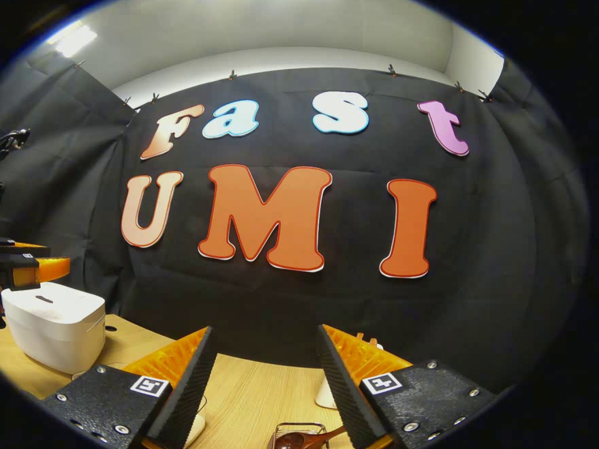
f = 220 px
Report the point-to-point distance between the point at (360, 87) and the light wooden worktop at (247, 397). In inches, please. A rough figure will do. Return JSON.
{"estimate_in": 47}
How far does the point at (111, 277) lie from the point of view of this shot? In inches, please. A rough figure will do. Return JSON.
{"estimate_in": 26}
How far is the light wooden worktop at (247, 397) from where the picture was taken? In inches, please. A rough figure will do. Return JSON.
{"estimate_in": 14}
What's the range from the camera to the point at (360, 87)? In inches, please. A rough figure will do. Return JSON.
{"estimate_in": 27}
